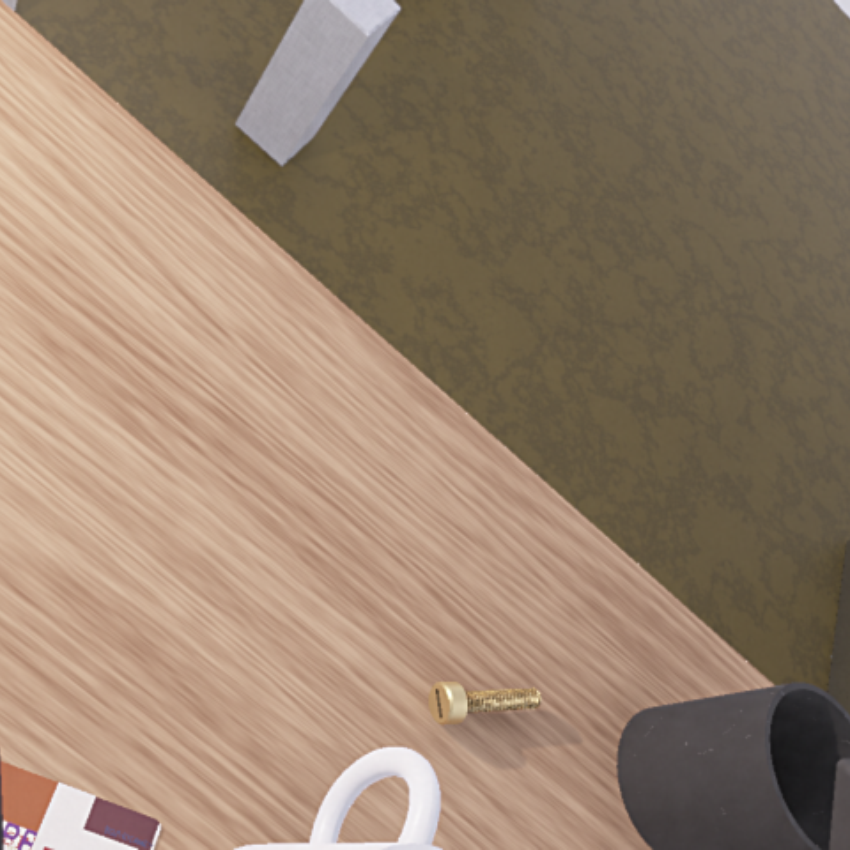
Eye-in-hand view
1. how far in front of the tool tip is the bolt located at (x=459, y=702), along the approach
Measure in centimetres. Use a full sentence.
The bolt located at (x=459, y=702) lies ahead of the gripper tips, along the gripper axis, by 26.7 cm.
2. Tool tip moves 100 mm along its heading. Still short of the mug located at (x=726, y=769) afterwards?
Yes
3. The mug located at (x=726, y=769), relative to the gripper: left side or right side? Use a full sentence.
From the hand's current position, the mug located at (x=726, y=769) is to the right.
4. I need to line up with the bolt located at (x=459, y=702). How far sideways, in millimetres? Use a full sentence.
With respect to the gripper tips, the lateral displacement of the bolt located at (x=459, y=702) is 46 mm right.
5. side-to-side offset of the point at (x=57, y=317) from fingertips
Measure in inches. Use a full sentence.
The arm's lateral step to align the jaws with the point at (x=57, y=317) is 5.5 in left.
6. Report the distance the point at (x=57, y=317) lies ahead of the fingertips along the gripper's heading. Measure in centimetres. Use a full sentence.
Along where the gripper points, the separation between its tips and the point at (x=57, y=317) is 29.0 cm.
